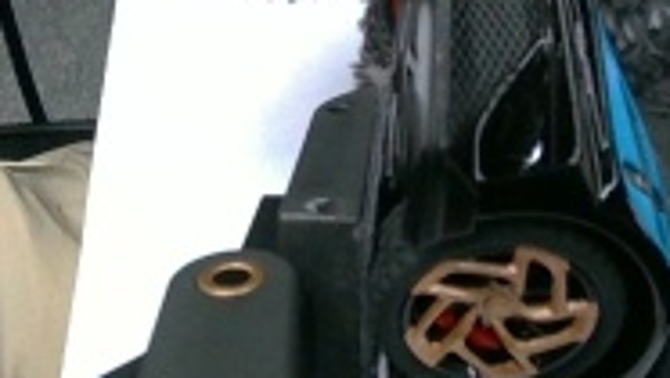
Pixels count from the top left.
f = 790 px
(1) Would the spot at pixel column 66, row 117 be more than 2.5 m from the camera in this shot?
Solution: no
